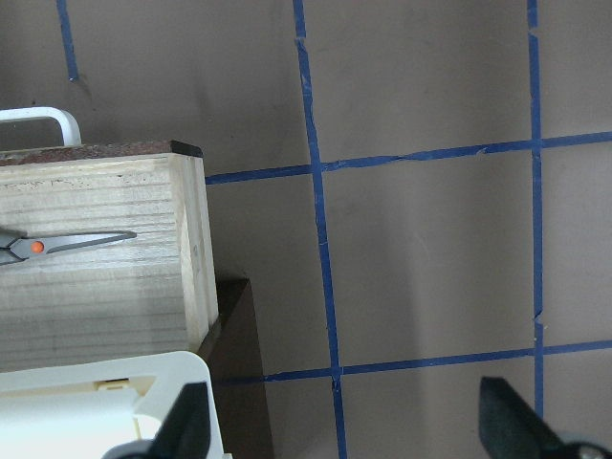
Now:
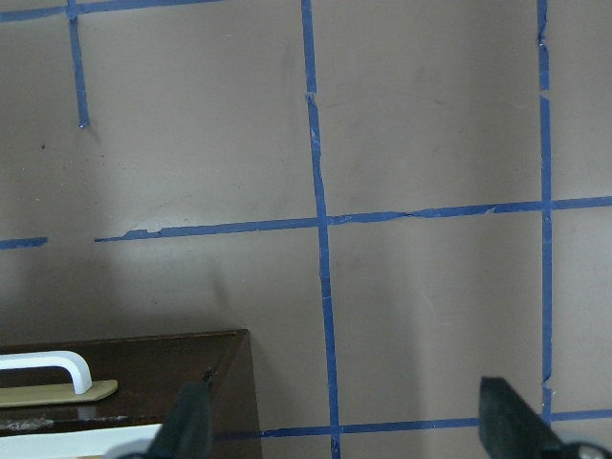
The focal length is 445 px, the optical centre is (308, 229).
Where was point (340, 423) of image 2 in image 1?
[341, 364]
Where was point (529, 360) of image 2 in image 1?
[521, 297]
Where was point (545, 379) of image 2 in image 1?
[537, 314]
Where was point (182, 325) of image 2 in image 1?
hidden
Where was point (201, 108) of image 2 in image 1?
[190, 57]
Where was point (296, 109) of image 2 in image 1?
[286, 55]
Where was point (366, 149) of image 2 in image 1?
[358, 93]
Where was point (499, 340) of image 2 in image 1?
[492, 279]
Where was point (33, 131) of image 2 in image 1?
[23, 87]
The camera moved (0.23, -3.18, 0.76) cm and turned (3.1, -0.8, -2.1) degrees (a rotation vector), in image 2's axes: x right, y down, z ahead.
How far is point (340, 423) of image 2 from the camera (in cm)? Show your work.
In image 1: (341, 364)
Lens distortion: small
Corrected for the turn = (341, 364) rotated by (-3.1, 0.8, 2.1) degrees = (342, 392)
Shift in y = 392 - 423 = -31 px
Pixels from centre = 392 - 229 = 163 px
Depth = (focal length * move down - pixels from centre * move ahead) / shift = (445 * (-3.18) - 163 * 0.76) / (-31) = (-1415.1 - 123.88) / (-31) = -1538.98 / (-31) = 49.6 cm
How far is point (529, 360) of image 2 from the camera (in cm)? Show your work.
In image 1: (521, 297)
Lens distortion: small
Corrected for the turn = (521, 297) rotated by (-3.1, 0.8, 2.1) degrees = (528, 330)
Shift in y = 330 - 360 = -30 px
Pixels from centre = 330 - 229 = 101 px
Depth = (focal length * move down - pixels from centre * move ahead) / shift = (445 * (-3.18) - 101 * 0.76) / (-30) = (-1415.1 - 76.76) / (-30) = -1491.86 / (-30) = 49.7 cm
